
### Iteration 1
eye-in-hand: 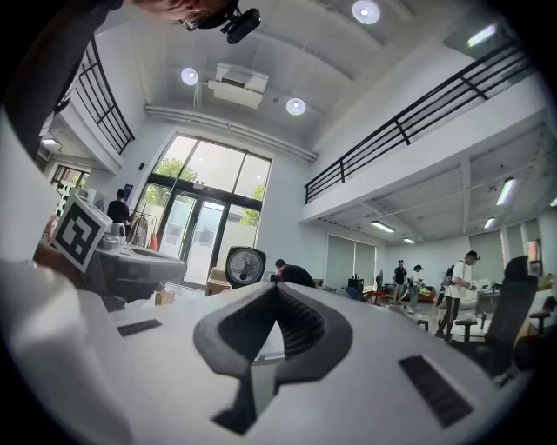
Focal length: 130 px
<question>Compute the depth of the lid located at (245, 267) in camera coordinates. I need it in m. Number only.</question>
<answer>0.82</answer>

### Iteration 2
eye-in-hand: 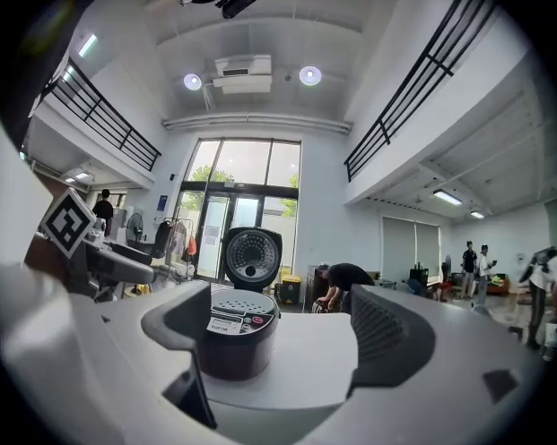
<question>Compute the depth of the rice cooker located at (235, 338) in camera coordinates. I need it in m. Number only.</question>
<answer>0.21</answer>
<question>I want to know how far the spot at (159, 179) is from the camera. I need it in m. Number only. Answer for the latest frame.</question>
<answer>3.27</answer>
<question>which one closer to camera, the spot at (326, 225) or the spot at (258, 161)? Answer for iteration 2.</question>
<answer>spot at (326, 225)</answer>
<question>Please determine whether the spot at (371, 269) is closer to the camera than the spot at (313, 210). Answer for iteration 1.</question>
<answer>No</answer>
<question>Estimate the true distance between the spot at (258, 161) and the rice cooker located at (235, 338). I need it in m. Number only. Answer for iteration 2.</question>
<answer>4.09</answer>
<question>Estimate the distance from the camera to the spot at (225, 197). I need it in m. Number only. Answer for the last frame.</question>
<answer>3.53</answer>
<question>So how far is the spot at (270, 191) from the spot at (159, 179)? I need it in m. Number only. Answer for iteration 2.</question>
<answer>3.50</answer>
